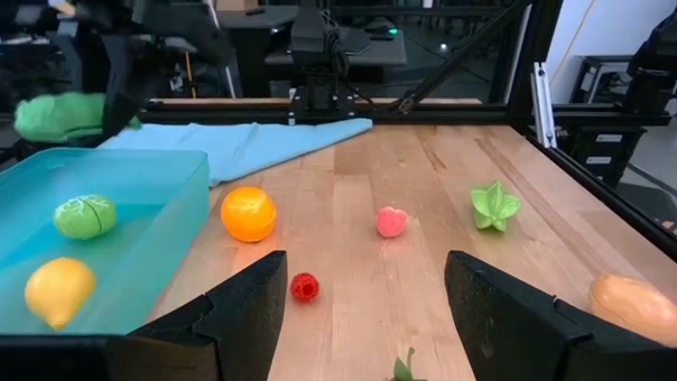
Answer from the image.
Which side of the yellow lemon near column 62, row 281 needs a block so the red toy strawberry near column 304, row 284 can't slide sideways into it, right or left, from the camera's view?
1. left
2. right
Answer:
2. right
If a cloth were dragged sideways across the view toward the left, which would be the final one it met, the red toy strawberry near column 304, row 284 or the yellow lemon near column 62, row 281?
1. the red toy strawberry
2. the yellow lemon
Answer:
2. the yellow lemon
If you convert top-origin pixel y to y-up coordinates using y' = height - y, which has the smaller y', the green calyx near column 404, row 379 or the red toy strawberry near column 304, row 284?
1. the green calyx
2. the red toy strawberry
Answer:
1. the green calyx
